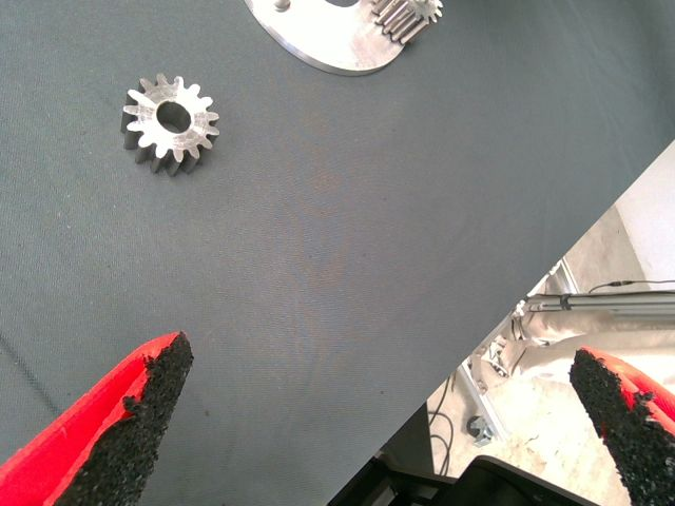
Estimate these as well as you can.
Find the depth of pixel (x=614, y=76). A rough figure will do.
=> 462 mm
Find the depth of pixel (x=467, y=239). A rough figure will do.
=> 311 mm
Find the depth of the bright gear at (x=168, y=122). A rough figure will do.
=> 204 mm
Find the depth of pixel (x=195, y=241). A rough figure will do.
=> 210 mm
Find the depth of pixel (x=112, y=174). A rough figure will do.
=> 195 mm
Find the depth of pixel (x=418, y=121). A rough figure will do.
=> 300 mm
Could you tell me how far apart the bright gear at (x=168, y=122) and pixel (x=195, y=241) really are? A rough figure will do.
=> 61 mm
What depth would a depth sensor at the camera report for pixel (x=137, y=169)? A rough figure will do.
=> 201 mm
